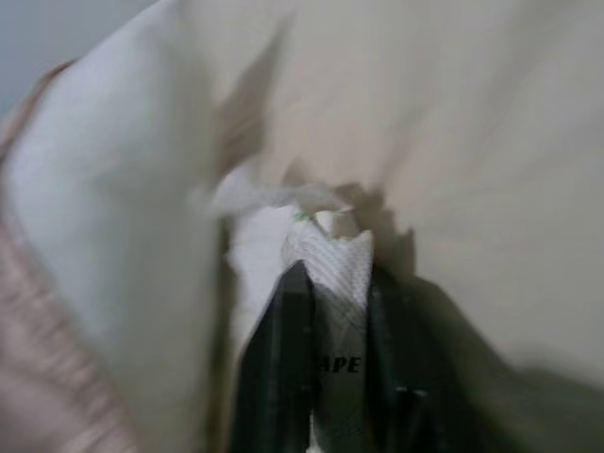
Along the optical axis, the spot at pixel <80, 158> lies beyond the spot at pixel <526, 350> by 9 centimetres.
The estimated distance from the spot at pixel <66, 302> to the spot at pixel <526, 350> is 16 centimetres.
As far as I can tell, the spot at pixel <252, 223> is 14 centimetres from the camera.
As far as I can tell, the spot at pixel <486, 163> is 8 centimetres from the camera.
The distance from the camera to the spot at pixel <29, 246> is 15 centimetres.
